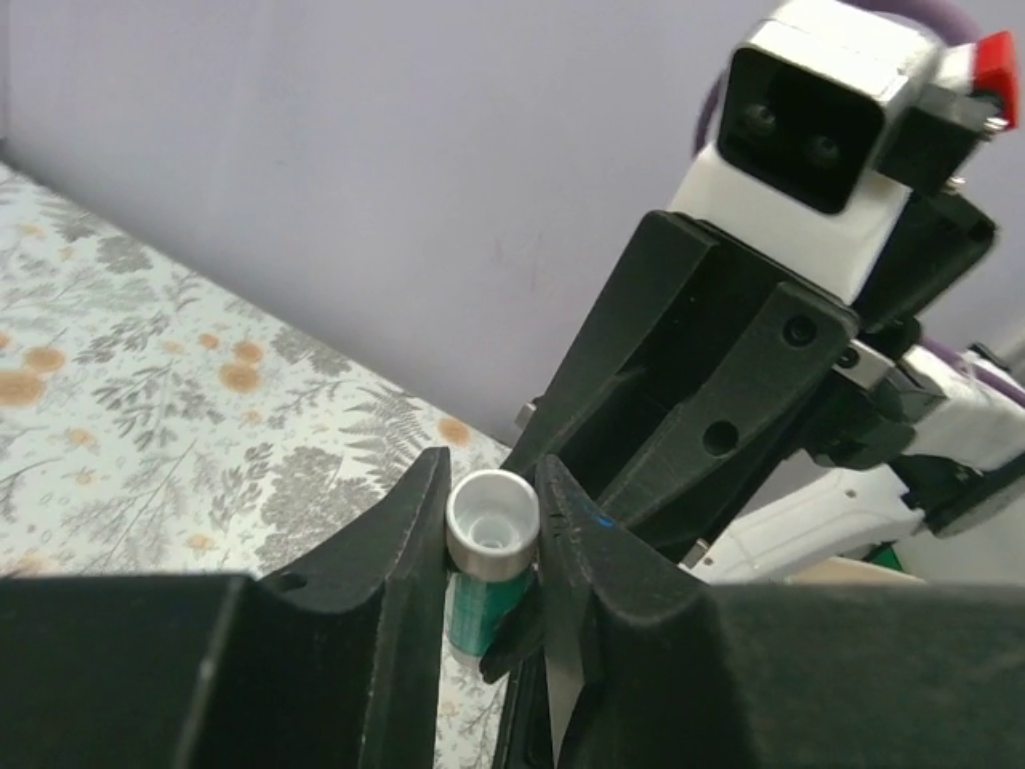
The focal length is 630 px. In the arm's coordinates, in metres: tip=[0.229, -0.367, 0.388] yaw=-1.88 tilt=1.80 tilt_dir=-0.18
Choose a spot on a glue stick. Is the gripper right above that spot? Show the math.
Glue stick: pixel (492, 519)
Where the gripper would land: below the picture
Offset right in the picture ≈ -0.002 m
Offset up in the picture ≈ -0.022 m, ignoring height (the point only appears above the landing spot because of the viewpoint)
Picture right, in the arm's axes = (cos(yaw), sin(yaw)) = (cos(-1.88), sin(-1.88)) = (-0.304, -0.953)
Picture up, in the arm's axes = (-sin(yaw), cos(yaw)) = (0.953, -0.304)
Move = offset right × picture right + offset up × picture up = -0.002 × (-0.304, -0.953) + (-0.022) × (0.953, -0.304) = (-0.020, 0.009) m
Target = tip + move = (0.229, -0.367) + (-0.020, 0.009) = (0.209, -0.358) m
Distance to move = √((-0.020)² + 0.009²) = 0.022 m
Lined up (within 0.02 m)? 0.022 ≥ 0.02, so no
